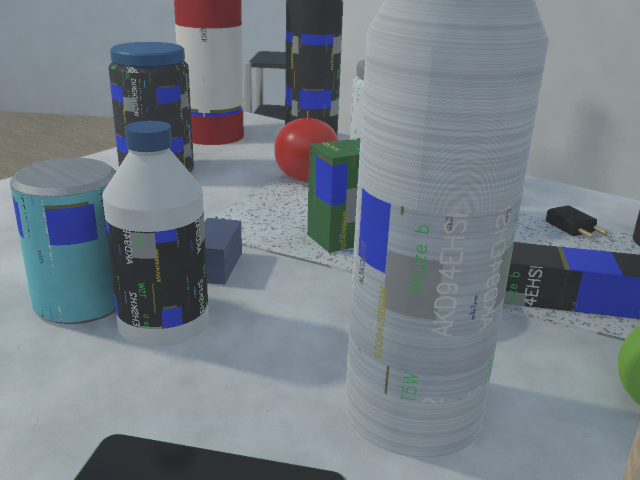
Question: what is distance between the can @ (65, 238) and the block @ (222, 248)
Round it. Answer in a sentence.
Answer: That's roughly 5 inches.

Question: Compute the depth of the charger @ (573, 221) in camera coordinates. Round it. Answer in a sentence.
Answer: The charger @ (573, 221) sits about 26 inches away.

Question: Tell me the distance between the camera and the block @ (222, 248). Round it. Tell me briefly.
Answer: Close to 22 inches.

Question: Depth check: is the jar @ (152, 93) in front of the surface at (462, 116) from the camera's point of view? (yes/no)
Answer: no

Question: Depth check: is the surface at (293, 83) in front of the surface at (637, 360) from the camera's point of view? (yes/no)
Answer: no

